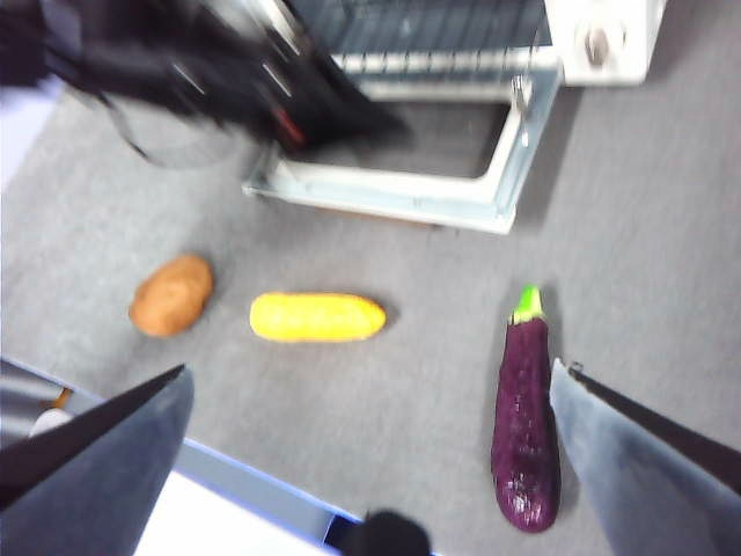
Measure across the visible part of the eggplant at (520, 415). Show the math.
Actual size ≈ 15.0 cm
Edges: (512, 314), (530, 532)
Size in the image = sqrt((530 - 512)^2 + (532 - 314)^2) = 219 px
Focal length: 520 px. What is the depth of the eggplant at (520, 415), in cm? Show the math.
Distance from the camera = focal length * actual size / size in the image = 520 * 15.0 / 219 = 35.6 cm
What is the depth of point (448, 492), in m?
0.394
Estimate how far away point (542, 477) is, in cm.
33.9
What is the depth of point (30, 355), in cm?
64.9
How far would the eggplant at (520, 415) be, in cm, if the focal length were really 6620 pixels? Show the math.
Distance from the camera = focal length * actual size / size in the image = 6620 * 15.0 / 219 = 453.4 cm
